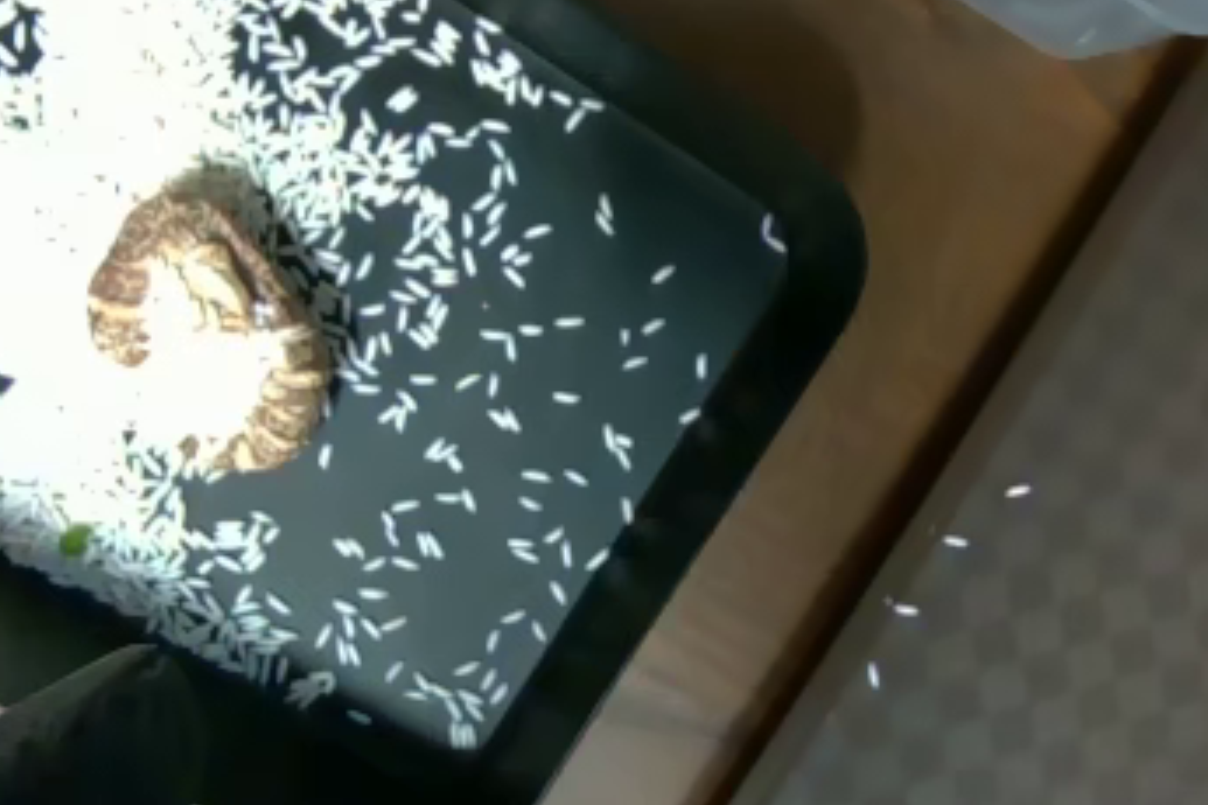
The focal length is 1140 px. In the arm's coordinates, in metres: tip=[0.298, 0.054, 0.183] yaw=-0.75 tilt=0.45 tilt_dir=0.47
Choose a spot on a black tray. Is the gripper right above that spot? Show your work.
Black tray: pixel (660, 435)
Spot straight below the gripper: (608, 420)
Error right in the image ≈ 0.013 m
Error up in the image ≈ -0.004 m
Image right, in the arm's axes = (cos(yaw), sin(yaw)) = (cos(-0.75), sin(-0.75)) = (0.732, -0.682)
Image up, in the arm's axes = (-sin(yaw), cos(yaw)) = (0.682, 0.732)
Move = error right · image right + error up · image up = 0.013 · (0.732, -0.682) + (-0.004) · (0.682, 0.732) = (0.007, -0.012) m
Goal = tip + move = (0.298, 0.054) + (0.007, -0.012) = (0.305, 0.042) m
Length of the move = √(0.007² + (-0.012)²) = 0.014 m
Lined up (within 0.02 m)? 0.014 < 0.02, so yes
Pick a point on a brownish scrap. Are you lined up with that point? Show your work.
Brownish scrap: pixel (215, 316)
Spot straight below the gripper: (608, 420)
Error right in the image ≈ -0.086 m
Error up in the image ≈ 0.026 m
Image right, in the arm's axes = (cos(yaw), sin(yaw)) = (cos(-0.75), sin(-0.75)) = (0.732, -0.682)
Image up, in the arm's axes = (-sin(yaw), cos(yaw)) = (0.682, 0.732)
Move = error right · image right + error up · image up = -0.086 · (0.732, -0.682) + 0.026 · (0.682, 0.732) = (-0.045, 0.078) m
Goal = tip + move = (0.298, 0.054) + (-0.045, 0.078) = (0.253, 0.132) m
Length of the move = √((-0.045)² + 0.078²) = 0.090 m
Lined up (within 0.02 m)? 0.090 ≥ 0.02, so no
